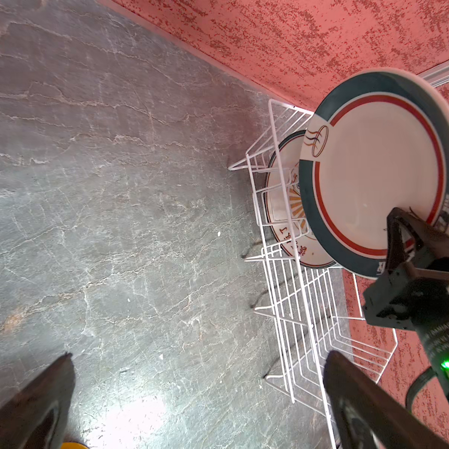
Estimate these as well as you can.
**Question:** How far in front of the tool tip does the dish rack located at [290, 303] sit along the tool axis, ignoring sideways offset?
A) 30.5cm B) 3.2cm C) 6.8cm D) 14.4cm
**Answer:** A)

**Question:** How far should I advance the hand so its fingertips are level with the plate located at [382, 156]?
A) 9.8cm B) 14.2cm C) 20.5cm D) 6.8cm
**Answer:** C)

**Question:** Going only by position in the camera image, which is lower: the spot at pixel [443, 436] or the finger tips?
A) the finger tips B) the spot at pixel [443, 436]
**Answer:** B)

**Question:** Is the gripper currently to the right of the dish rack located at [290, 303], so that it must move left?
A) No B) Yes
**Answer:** A)

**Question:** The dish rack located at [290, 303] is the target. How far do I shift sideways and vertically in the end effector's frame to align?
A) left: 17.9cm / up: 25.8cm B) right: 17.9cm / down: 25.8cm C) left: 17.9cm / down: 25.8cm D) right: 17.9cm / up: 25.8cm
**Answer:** B)

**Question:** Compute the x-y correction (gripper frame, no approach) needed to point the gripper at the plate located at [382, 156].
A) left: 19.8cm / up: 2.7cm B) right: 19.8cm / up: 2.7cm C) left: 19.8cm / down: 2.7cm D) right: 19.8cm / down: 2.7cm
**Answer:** B)

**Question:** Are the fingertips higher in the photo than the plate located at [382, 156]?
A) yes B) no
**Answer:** B)

